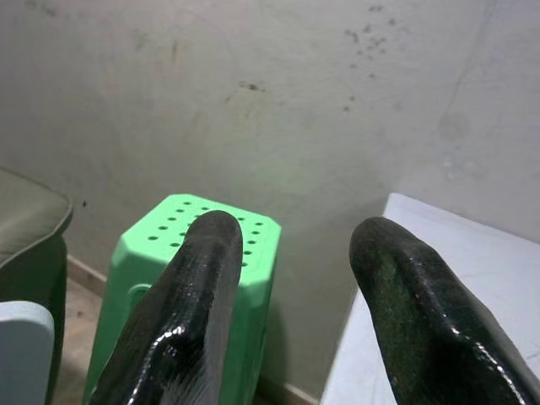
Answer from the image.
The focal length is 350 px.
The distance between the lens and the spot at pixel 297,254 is 834 millimetres.
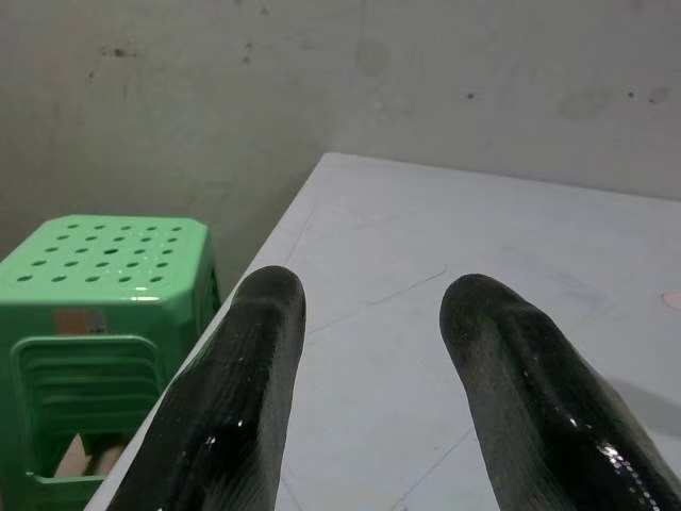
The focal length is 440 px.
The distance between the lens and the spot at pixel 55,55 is 772 millimetres.
